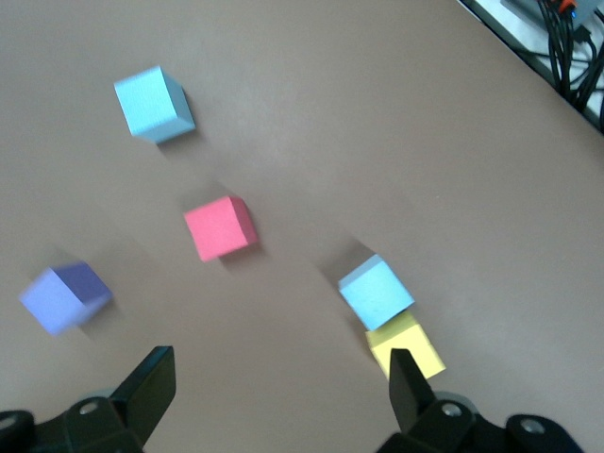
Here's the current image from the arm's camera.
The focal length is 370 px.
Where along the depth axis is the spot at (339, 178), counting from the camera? 47.0cm
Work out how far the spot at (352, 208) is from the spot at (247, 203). 13.6cm
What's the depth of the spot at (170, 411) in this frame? 50.4cm
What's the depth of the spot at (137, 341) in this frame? 50.2cm
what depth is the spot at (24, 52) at 48.8cm
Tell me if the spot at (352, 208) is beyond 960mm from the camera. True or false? false
